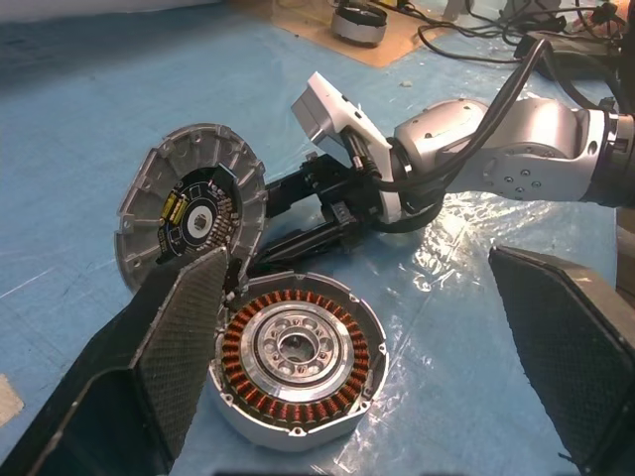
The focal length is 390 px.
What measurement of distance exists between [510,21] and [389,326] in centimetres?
85.6

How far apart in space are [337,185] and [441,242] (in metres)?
0.118

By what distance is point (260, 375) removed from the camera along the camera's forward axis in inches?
7.51

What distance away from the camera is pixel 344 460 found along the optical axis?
0.638 ft

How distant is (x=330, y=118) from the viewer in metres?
0.206

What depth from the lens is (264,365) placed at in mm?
193

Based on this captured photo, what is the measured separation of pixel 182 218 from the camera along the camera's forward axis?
0.177m

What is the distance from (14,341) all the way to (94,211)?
0.112 meters

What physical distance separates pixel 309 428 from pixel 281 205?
15.0cm

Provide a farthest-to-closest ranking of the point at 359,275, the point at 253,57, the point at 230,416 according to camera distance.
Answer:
1. the point at 253,57
2. the point at 359,275
3. the point at 230,416

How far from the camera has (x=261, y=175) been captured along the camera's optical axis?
212 millimetres

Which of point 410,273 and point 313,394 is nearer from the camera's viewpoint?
point 313,394

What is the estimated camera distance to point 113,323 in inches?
2.61

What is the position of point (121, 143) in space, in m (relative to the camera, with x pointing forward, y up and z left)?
(0.362, 0.086, 0.187)

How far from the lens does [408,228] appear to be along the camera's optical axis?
299 mm

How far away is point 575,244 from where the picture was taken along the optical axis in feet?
1.152

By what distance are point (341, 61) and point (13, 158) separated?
0.437 metres

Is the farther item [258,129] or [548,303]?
[258,129]

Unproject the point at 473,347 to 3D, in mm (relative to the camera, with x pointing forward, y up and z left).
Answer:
(254, -73, -99)

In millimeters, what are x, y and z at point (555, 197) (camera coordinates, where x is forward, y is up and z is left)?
(254, 24, -152)

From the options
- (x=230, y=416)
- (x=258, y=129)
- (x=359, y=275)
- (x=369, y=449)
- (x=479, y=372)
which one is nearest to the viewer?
(x=230, y=416)

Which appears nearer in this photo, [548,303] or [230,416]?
[548,303]

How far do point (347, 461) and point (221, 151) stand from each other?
6.51 inches
